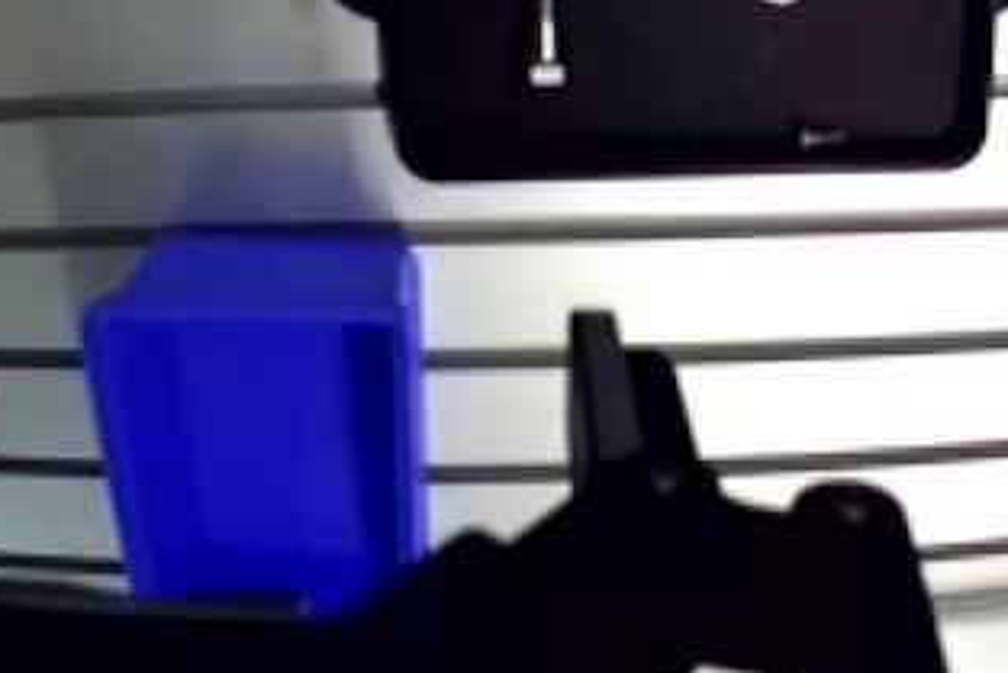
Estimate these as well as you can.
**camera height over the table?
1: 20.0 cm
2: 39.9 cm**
2

